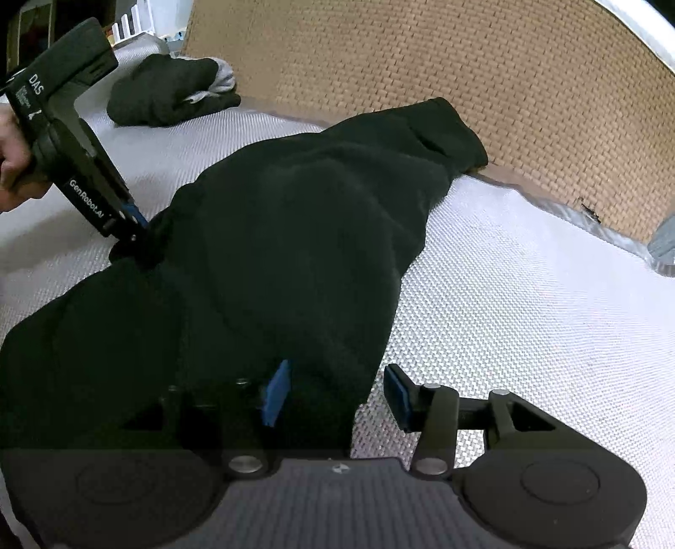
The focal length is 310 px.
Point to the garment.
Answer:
(295, 232)

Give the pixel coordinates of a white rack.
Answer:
(132, 25)

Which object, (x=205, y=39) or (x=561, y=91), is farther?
(x=205, y=39)

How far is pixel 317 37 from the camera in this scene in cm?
42.9

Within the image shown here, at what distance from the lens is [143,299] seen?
0.18 m

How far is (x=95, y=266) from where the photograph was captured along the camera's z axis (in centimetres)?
21.4

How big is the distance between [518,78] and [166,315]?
51.9 cm

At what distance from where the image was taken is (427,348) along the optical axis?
0.600 ft

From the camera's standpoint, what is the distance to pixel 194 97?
47.1 cm

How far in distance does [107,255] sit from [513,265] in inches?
14.24

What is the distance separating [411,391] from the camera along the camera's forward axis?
98 mm

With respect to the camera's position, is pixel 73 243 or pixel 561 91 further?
pixel 561 91

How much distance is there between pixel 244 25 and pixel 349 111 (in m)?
0.32

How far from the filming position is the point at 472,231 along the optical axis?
0.934 feet

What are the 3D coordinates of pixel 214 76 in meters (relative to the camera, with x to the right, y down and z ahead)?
(-0.233, -0.422, 0.489)

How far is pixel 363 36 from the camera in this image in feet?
1.30

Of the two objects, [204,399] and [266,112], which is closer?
[204,399]

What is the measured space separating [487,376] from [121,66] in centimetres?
79.3

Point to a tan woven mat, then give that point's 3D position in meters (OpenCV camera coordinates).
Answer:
(422, 63), at (0.141, -0.351, 0.385)

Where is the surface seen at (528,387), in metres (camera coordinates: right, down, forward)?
(0.124, 0.062, 0.164)
